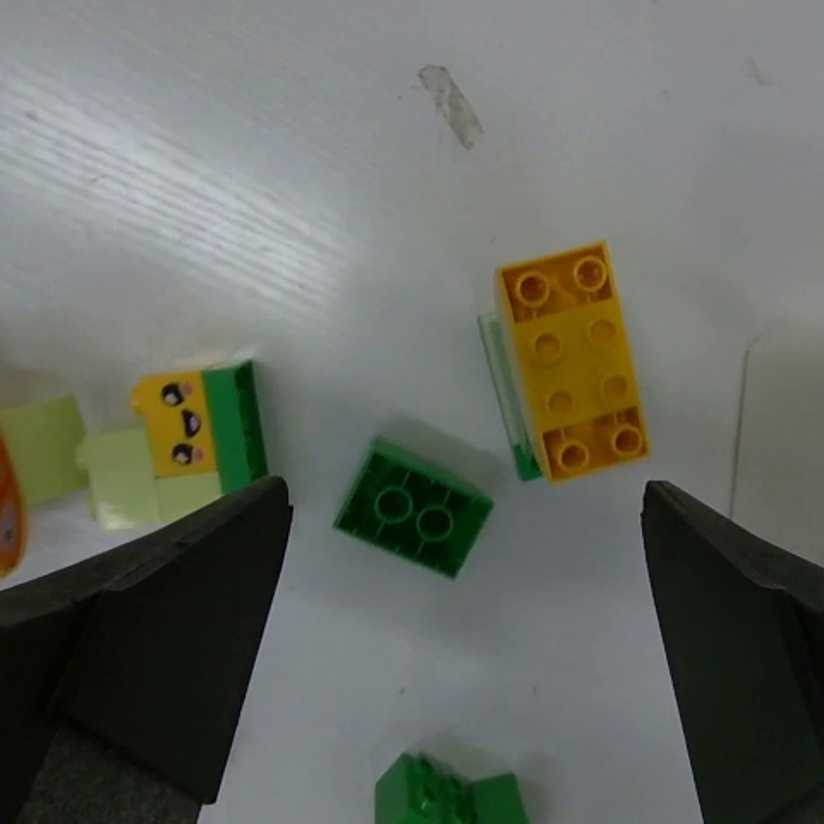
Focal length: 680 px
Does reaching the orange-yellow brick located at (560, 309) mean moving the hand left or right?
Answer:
Pretty sure it's right.
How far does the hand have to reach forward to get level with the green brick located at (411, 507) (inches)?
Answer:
Close to 1.7 inches.
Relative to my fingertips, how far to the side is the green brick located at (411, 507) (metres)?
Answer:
0.022 metres to the left, roughly.
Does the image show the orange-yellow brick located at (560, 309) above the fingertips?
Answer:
Yes.
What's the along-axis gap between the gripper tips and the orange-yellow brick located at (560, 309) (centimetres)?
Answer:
Close to 6.0 centimetres.
